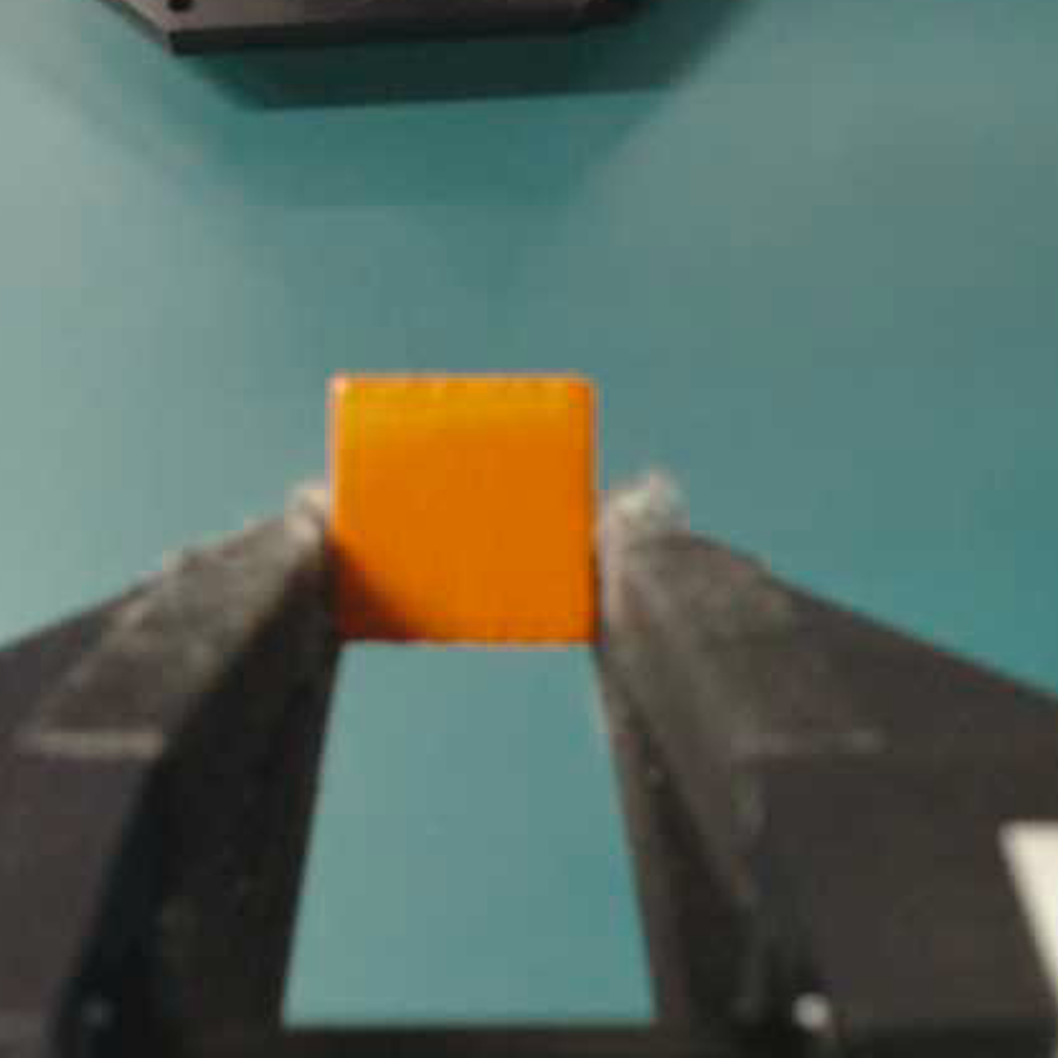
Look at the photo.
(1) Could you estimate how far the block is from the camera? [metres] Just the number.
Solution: 0.143
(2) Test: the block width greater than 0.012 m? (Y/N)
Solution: Y
